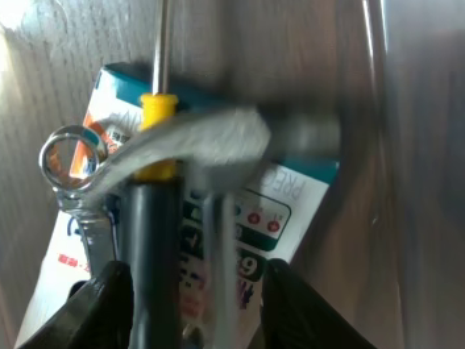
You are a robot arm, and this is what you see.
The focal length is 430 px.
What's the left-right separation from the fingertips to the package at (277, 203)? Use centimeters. 2.4 centimeters right
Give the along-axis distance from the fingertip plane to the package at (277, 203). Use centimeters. 2.7 centimeters
